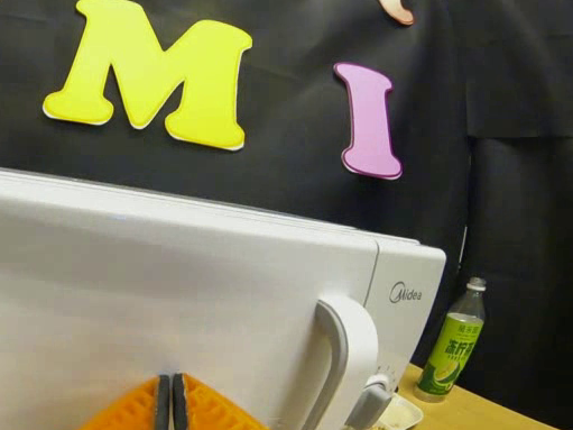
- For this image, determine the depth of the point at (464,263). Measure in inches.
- The point at (464,263) lies at roughly 35.3 inches from the camera.
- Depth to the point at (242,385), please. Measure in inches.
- The point at (242,385) lies at roughly 5.4 inches from the camera.
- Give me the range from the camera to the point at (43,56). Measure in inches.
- In this image, the depth of the point at (43,56) is roughly 15.7 inches.
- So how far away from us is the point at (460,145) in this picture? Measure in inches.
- In camera coordinates, the point at (460,145) has a depth of 35.8 inches.
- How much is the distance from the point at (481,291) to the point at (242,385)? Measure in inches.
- The point at (481,291) and the point at (242,385) are 15.8 inches apart.
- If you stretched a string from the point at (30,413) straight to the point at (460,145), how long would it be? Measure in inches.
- Straight-line distance, the point at (30,413) to the point at (460,145): 41.5 inches.
